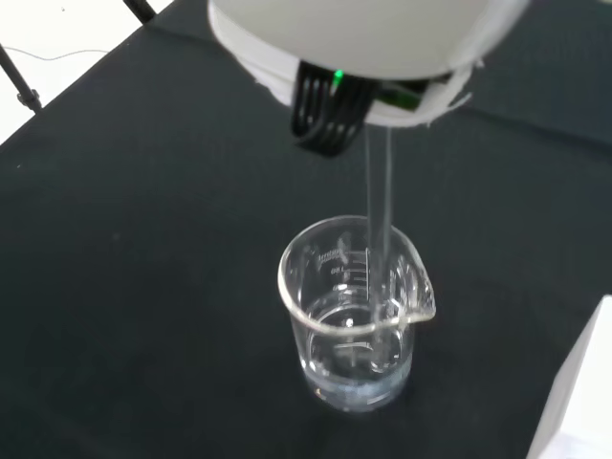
Depth of the spot at pixel (216, 118) from the viewer?

around 0.496 metres

More than 0.8 metres between the camera and the spot at pixel (9, 89)? (yes/no)

yes

What is the depth value of the spot at pixel (174, 414)?

around 0.333 metres

So how far away from us is the spot at pixel (188, 156) in this picture?

around 0.468 metres

